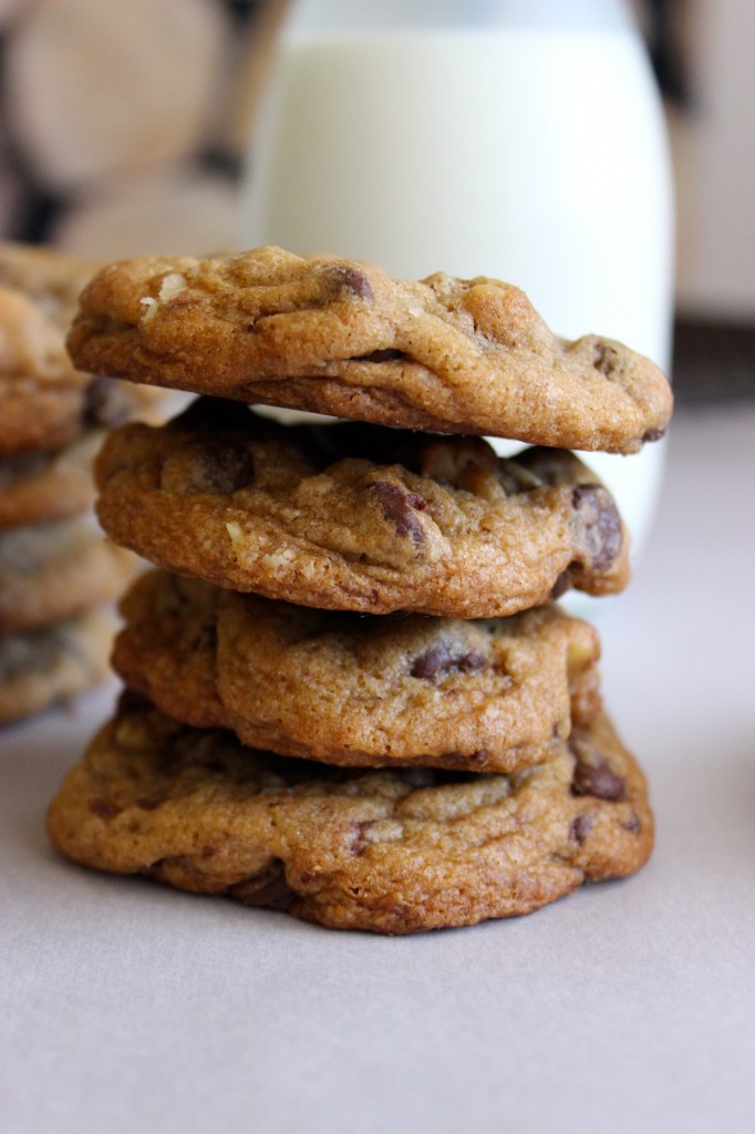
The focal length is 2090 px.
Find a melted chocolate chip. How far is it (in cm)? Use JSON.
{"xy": [599, 524], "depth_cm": 28.2}
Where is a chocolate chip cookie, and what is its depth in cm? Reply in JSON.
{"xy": [368, 348], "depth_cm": 25.5}
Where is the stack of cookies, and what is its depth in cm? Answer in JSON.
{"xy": [361, 595], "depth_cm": 26.0}
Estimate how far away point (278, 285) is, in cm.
26.4
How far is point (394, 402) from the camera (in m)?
0.26
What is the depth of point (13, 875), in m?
0.29
